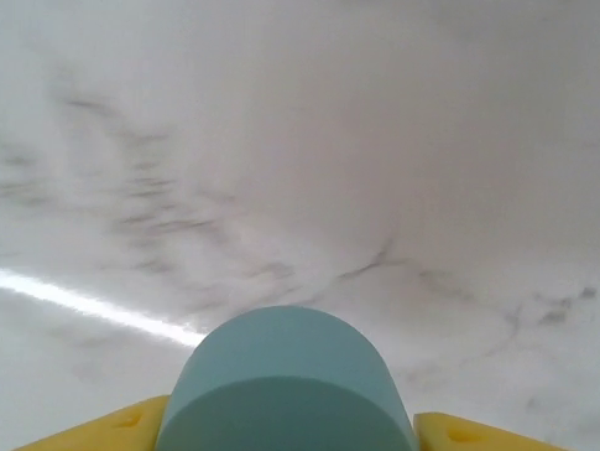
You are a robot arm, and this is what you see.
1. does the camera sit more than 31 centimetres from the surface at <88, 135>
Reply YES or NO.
NO.
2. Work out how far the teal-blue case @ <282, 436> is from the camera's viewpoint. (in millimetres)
63 millimetres.
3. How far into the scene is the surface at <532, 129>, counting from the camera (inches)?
4.5 inches.
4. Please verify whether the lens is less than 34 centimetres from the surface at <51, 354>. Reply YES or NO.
YES.
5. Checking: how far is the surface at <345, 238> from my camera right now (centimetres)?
12.6 centimetres.
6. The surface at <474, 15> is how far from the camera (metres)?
0.108 metres.
